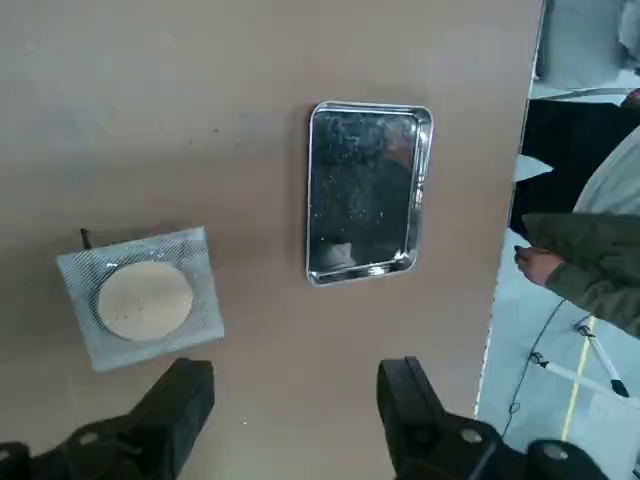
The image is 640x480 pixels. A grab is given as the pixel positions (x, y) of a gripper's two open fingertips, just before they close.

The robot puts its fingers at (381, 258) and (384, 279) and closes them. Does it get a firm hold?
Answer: Yes

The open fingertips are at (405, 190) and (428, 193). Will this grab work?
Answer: Yes

